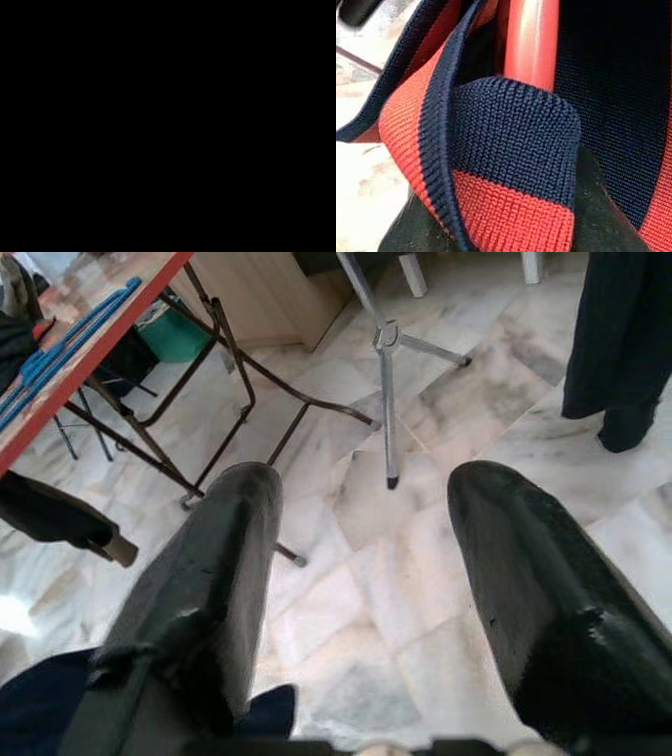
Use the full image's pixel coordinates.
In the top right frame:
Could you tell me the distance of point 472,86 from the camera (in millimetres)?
66

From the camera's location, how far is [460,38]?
0.253ft

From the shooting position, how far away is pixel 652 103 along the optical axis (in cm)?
10.4

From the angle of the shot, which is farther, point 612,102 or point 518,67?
point 612,102

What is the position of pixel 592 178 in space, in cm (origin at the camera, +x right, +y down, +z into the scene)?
(1.5, 0.9, 6.9)

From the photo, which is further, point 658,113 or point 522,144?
point 658,113

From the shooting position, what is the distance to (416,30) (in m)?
0.089

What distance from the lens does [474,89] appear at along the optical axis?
66mm

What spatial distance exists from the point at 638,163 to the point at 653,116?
0.013 metres

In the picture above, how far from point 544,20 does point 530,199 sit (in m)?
0.035

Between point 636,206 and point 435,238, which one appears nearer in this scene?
point 435,238

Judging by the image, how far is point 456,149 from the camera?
6.0 cm

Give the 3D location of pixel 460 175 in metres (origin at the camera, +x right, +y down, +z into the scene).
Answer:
(-0.007, 0.007, 0.059)

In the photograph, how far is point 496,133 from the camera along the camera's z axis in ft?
0.202

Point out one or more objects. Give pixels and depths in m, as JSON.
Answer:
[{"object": "red-and-navy striped collar", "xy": [516, 191], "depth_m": 0.059}]

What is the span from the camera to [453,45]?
75 millimetres

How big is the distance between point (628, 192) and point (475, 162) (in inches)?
2.29
